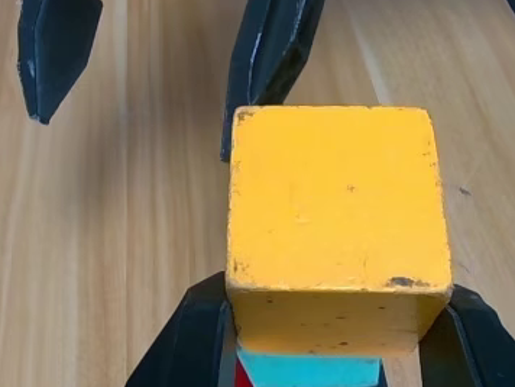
width of the yellow block? (Unit: m) Leave out the unit.
0.037
Give me the range from the camera to the yellow block. (Unit: m) Leave out the unit.
0.097
